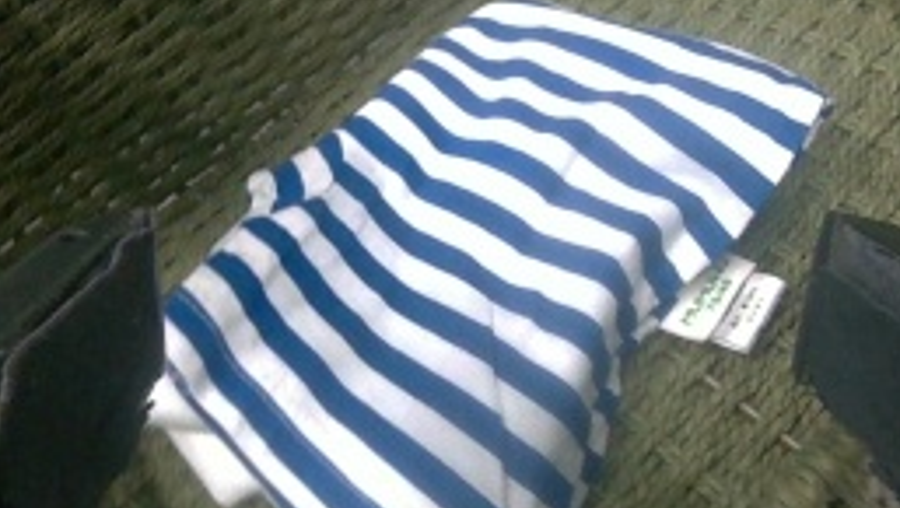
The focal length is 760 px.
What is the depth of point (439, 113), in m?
0.27
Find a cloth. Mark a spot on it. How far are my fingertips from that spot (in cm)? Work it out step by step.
Where the fingertips would meet: at (461, 253), depth: about 11.2 cm
Cloth: at (485, 246), depth: about 22.9 cm
Ahead = object depth - fingertip depth = 22.9 - 11.2 = 11.7 cm
Right of the fingertips: about 1.6 cm
Down from the fingertips: about 0.5 cm
Distance = sqrt(ahead^2 + right^2 + down^2) = sqrt(11.7^2 + 1.6^2 + 0.5^2) = 11.8 cm
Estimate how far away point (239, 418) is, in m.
0.20
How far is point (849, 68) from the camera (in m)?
0.26
